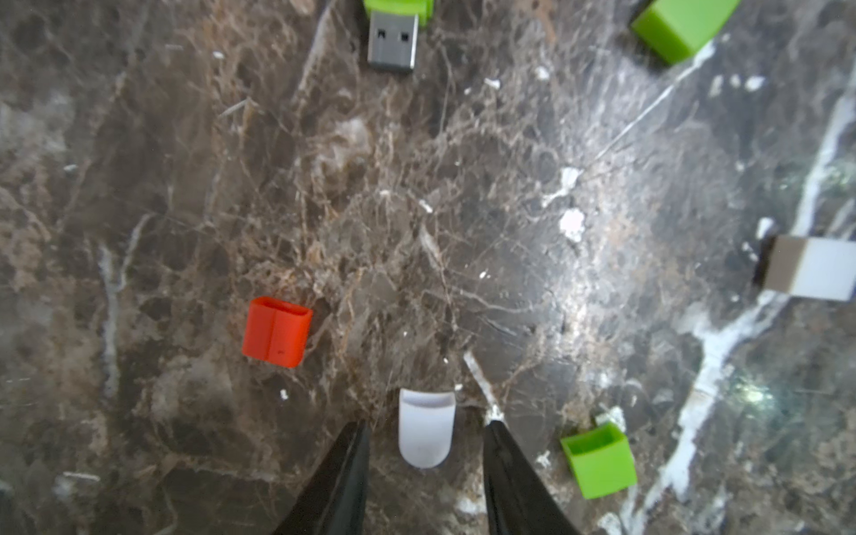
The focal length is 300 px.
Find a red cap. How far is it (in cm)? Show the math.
Position in the image: (277, 333)
Edge pixels: (246, 325), (307, 338)
Size in the image = √((307 − 246)² + (338 − 325)²) = 62 px
True size ≈ 1.8 cm
Distance = focal length × true size ÷ size in the image = 300 × 1.8 ÷ 62 = 8.7 cm
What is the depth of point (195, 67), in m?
0.084
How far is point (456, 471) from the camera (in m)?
0.104
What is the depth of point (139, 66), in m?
0.084
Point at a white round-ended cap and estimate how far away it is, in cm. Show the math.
Position in the image: (424, 433)
Edge pixels: (398, 427), (452, 431)
Size in the image = √((452 − 398)² + (431 − 427)²) = 54 px
True size ≈ 1.7 cm
Distance = focal length × true size ÷ size in the image = 300 × 1.7 ÷ 54 = 9.4 cm
